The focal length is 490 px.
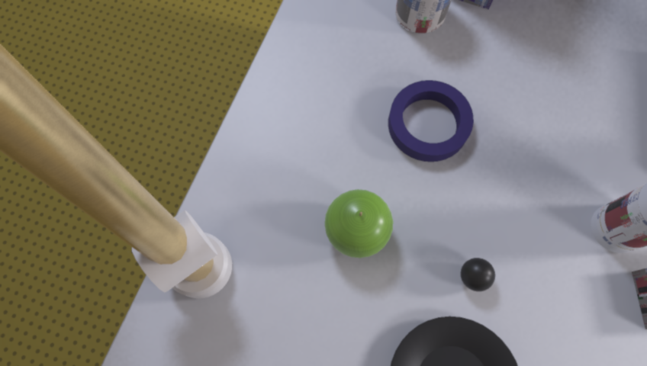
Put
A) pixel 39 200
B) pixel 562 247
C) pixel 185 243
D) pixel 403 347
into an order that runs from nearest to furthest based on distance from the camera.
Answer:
pixel 185 243
pixel 403 347
pixel 562 247
pixel 39 200

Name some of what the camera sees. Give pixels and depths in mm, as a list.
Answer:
- ball (478, 274): 562 mm

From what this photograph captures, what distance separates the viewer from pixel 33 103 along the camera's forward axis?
0.277 metres

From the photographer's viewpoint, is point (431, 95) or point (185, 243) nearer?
point (185, 243)

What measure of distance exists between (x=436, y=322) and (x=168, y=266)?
30.9 centimetres

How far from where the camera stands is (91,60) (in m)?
1.447

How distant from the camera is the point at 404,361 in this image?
55.8cm

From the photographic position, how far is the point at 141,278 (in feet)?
4.060

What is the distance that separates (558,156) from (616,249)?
135mm

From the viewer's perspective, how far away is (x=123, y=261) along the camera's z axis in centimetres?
125.2

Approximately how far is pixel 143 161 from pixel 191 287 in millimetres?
867

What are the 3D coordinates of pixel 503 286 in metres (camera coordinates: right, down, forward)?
(0.220, 0.126, 0.595)

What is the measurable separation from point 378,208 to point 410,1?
0.297 m

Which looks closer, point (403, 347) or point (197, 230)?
point (197, 230)

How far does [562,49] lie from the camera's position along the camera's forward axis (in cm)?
70.2

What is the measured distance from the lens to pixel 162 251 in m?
0.451

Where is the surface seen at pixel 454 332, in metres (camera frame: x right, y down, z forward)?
(0.152, 0.174, 0.568)

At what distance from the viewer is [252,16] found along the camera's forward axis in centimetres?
149.0
